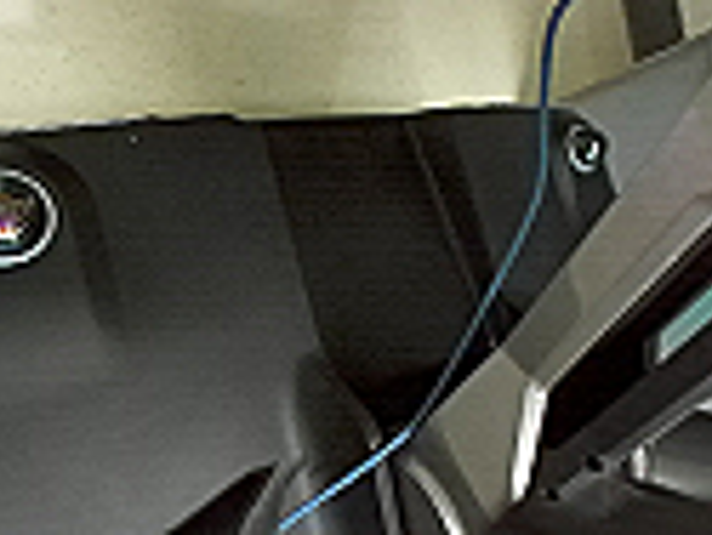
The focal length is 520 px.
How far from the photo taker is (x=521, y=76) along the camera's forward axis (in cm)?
96.6

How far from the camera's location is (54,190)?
30.9 centimetres

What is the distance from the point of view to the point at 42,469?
0.959ft

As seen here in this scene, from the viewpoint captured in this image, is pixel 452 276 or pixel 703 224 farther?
pixel 452 276

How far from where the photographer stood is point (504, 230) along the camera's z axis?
497mm

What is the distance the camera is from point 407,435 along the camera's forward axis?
337mm

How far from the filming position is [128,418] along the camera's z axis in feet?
1.034

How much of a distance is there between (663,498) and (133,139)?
13.94 inches

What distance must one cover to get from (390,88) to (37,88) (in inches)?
18.88

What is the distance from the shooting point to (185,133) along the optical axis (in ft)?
1.169

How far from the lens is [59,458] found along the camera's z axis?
0.975 feet

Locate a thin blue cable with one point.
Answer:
(504, 270)

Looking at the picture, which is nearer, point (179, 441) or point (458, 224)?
point (179, 441)

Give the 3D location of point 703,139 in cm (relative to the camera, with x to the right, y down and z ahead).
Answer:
(11.8, -4.4, 17.7)

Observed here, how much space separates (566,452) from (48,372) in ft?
0.937

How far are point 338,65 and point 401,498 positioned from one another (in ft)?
2.067

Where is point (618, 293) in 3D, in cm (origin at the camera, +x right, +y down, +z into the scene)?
(10.8, 1.1, 21.4)

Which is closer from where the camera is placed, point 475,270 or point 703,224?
point 703,224
